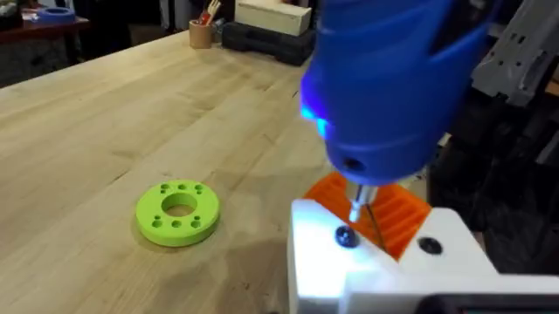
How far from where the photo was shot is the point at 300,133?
55.5 cm

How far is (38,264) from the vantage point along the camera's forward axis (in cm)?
29.3

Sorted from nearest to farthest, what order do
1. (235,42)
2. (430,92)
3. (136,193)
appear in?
(430,92), (136,193), (235,42)

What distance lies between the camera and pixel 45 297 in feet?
0.885

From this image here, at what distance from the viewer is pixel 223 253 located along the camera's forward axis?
0.332 m

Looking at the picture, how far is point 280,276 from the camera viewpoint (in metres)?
0.319

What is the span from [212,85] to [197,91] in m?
0.045

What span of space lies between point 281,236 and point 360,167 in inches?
10.75

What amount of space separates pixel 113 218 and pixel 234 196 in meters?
0.137

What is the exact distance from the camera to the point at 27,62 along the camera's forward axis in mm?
2115

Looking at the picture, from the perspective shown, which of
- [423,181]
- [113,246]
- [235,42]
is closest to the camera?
[113,246]

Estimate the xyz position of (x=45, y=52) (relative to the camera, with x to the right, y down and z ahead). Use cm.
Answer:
(-156.3, -72.8, 214.9)

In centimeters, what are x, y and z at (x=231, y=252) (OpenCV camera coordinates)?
(-4.8, 9.7, 33.4)

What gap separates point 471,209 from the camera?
0.435 m

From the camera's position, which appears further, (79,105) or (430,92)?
(79,105)

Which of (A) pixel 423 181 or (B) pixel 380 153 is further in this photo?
(A) pixel 423 181

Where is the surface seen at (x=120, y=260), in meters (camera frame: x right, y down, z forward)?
(-0.152, 0.097, 0.308)

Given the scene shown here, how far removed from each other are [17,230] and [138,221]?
0.117m

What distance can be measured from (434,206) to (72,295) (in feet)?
1.388

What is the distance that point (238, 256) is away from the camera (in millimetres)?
330

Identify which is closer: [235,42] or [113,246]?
[113,246]

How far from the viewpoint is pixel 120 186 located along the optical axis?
1.279 feet

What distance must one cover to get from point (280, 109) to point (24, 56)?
2336 millimetres
